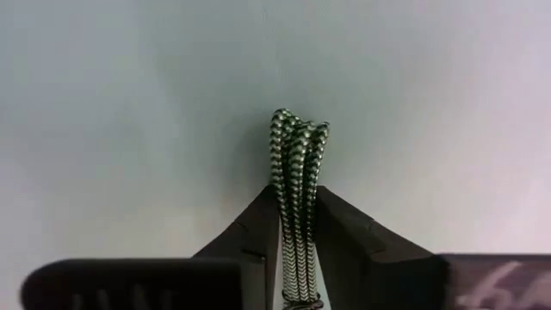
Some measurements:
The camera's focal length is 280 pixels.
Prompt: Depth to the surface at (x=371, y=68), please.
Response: 99 mm

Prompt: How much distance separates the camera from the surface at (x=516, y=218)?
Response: 141 mm

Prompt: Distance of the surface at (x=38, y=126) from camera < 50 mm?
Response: no

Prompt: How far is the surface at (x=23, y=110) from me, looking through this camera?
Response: 89 mm

